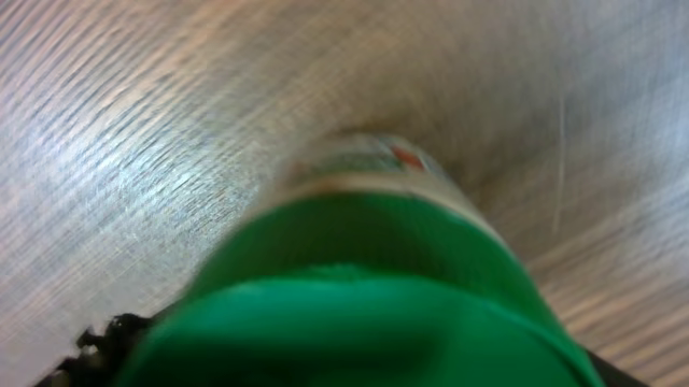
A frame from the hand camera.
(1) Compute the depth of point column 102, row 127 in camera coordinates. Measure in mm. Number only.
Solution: 120
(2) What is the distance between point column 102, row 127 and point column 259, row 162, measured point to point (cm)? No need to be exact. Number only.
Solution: 6
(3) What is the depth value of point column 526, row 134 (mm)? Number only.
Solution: 111
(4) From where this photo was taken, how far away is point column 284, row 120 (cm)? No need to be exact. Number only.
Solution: 11
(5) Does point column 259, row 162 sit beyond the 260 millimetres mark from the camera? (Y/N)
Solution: N
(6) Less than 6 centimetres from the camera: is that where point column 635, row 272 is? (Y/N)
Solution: N
